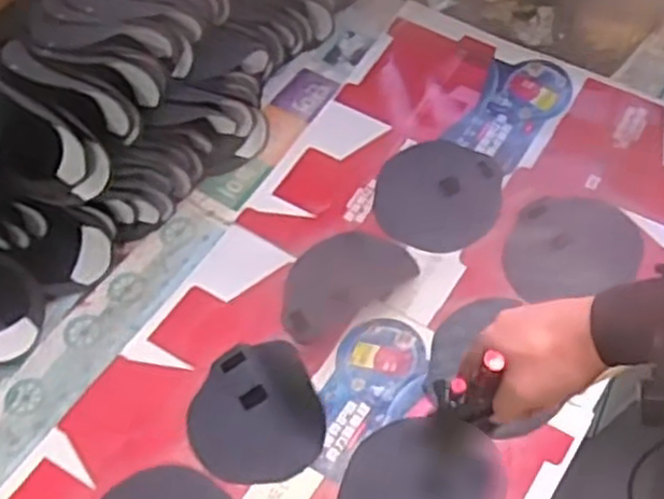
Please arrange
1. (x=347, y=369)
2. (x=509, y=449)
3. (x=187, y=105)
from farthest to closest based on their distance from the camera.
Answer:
(x=187, y=105)
(x=347, y=369)
(x=509, y=449)

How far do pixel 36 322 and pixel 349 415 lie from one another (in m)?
0.368

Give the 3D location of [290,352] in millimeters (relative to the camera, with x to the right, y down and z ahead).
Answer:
(-40, 110, 841)

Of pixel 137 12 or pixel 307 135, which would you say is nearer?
pixel 137 12

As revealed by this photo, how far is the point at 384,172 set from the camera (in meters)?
0.944

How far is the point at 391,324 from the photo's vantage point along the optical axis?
2.758 ft

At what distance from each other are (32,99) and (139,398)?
1.018 feet

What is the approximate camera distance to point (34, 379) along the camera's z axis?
0.887 m

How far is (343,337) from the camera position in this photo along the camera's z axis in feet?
2.777

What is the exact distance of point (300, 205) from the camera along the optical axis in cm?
95.0

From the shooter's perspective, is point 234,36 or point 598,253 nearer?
point 598,253

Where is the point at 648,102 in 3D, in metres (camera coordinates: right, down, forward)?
(0.386, -0.180, 0.917)

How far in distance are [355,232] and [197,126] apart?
0.211 metres

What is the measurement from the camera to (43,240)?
96.8 centimetres

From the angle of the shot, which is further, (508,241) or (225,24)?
(225,24)

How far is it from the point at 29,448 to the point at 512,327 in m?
0.547

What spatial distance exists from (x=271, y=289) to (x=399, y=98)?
0.994 feet

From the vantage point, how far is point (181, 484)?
800mm

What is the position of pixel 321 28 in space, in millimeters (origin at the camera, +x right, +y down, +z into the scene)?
(-7, -282, 1049)

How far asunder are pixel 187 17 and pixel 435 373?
466 millimetres

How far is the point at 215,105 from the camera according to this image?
0.943m

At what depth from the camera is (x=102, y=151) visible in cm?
86.0

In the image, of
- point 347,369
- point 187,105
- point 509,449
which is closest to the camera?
point 509,449
